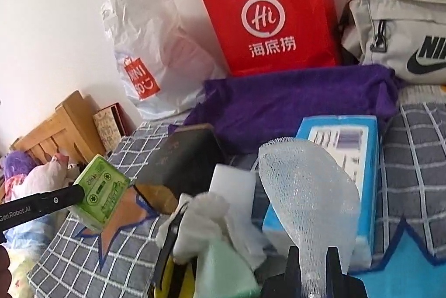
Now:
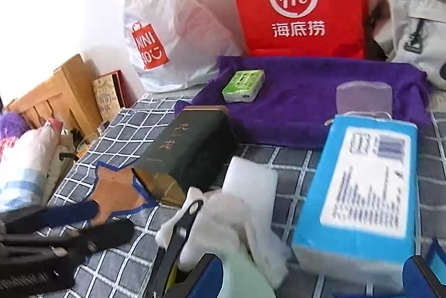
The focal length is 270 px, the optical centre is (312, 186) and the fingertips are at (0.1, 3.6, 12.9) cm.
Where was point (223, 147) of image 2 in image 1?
[211, 159]
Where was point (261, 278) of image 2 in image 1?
[241, 262]
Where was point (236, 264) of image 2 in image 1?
[218, 251]
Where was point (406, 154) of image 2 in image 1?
[363, 142]
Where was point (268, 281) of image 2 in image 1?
[248, 264]
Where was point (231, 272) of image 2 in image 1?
[215, 258]
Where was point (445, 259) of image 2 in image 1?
[414, 235]
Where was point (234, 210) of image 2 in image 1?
[215, 205]
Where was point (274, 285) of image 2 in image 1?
[253, 267]
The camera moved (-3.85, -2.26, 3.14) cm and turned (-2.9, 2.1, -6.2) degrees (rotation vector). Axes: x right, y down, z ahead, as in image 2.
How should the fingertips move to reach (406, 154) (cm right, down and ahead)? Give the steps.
Same point in image 1: (363, 142)
Lens distortion: too large to triangulate
Depth by eye ~ 23.4 cm
Right of the camera ~ 8.5 cm
Down from the camera ~ -2.9 cm
Offset = (right, down, depth) - fingertips = (8.5, -2.9, 23.4) - (0.1, 3.6, 12.9) = (8.4, -6.5, 10.5) cm
If I closed now, would that point be between the fingertips? no
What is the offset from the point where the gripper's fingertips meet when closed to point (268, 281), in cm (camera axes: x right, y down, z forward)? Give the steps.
Same point in image 1: (248, 264)
Lens distortion: small
Without the rotation = (248, 264) rotated by (2.9, -2.1, 6.2) degrees = (231, 242)
Disparity in y = 242 - 281 = -39 px
Pixels from centre = 242 - 186 = 56 px
Depth = (focal length * move down - pixels from centre * move ahead) / disparity = (270 * (-2.26) - 56 * 3.14) / (-39) = (-610.2 - 175.84) / (-39) = -786.04 / (-39) = 20.2 cm
Right of the camera ~ -3.5 cm
Down from the camera ~ 7.5 cm
Offset = (right, down, depth) - fingertips = (-3.5, 7.5, 20.2) - (0.1, 3.6, 12.9) = (-3.6, 3.9, 7.3) cm
If I closed now, would that point be between the fingertips? no
